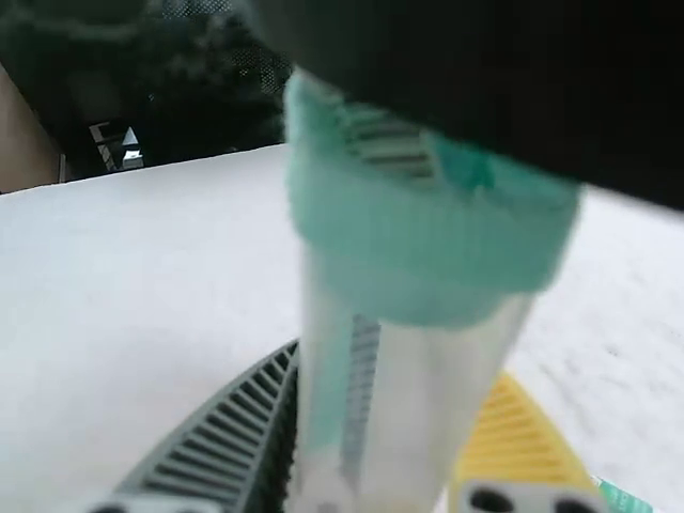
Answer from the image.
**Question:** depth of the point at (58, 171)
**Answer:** approximately 126.9 cm

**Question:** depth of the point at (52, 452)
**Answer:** approximately 25.9 cm

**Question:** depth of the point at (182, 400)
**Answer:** approximately 27.9 cm

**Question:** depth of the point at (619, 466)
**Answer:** approximately 23.8 cm

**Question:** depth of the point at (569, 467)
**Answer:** approximately 8.5 cm

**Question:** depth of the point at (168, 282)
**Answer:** approximately 35.4 cm

